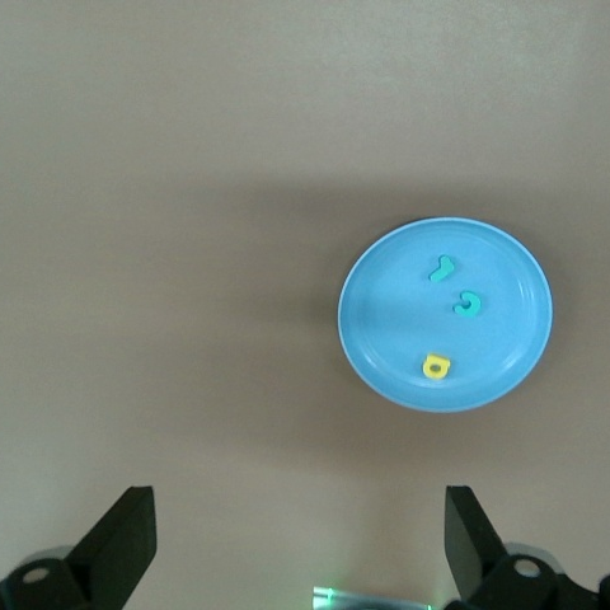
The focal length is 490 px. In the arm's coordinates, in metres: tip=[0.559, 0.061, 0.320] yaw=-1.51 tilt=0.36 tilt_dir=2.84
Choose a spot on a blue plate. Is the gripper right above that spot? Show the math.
Blue plate: at (381, 317)
Spot straight below the gripper: (365, 234)
Error right in the picture ≈ 0.016 m
Error up in the picture ≈ -0.081 m
Picture right, in the arm's axes = (cos(yaw), sin(yaw)) = (cos(-1.51), sin(-1.51)) = (0.061, -0.998)
Picture up, in the arm's axes = (-sin(yaw), cos(yaw)) = (0.998, 0.061)
Move = error right × picture right + error up × picture up = 0.016 × (0.061, -0.998) + (-0.081) × (0.998, 0.061) = (-0.080, -0.021) m
Goal = tip + move = (0.559, 0.061) + (-0.080, -0.021) = (0.479, 0.040) m
Distance to move = √((-0.080)² + (-0.021)²) = 0.083 m
Lined up (within 0.02 m)? 0.083 ≥ 0.02, so no
